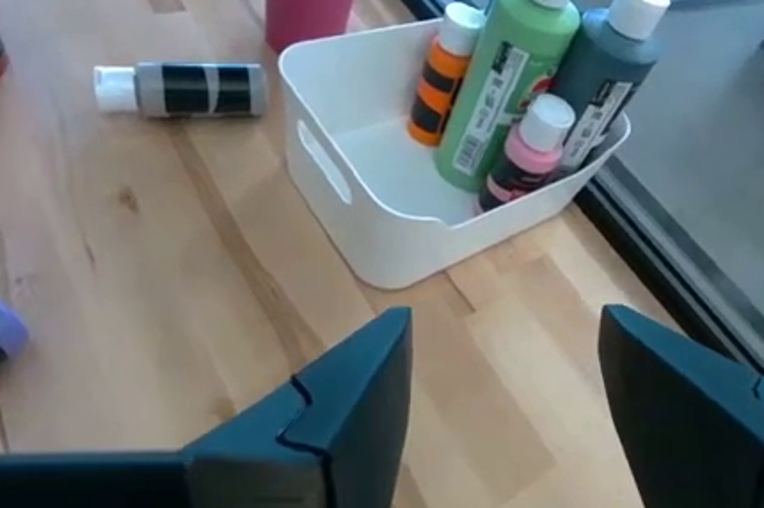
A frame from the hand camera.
A puck slides from the green bottle near (532, 25) horizontally toward the right border of the image. Will it go over the image's central vertical line?
No.
If a crop mistakenly cut the green bottle near (532, 25) out of the photo, which half was removed, right or left?
Right.
